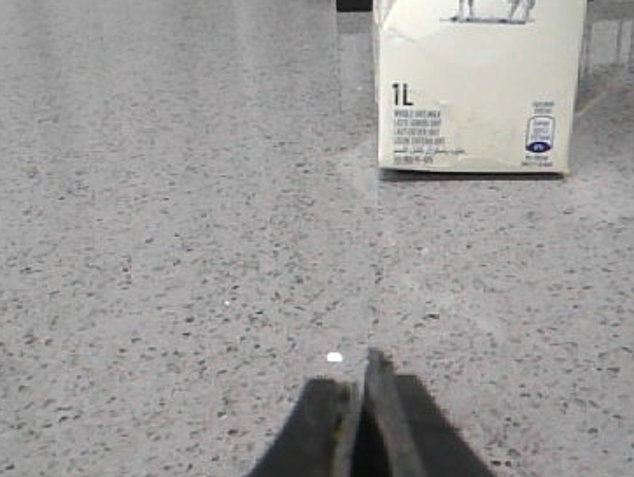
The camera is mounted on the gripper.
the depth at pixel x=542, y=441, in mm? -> Approx. 203 mm.
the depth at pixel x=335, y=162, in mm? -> Approx. 355 mm.
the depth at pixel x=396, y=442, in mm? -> Approx. 97 mm.
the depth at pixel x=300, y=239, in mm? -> Approx. 298 mm.
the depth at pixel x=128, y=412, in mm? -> Approx. 223 mm.
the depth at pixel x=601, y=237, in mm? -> Approx. 287 mm.
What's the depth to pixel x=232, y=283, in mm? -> Approx. 276 mm.
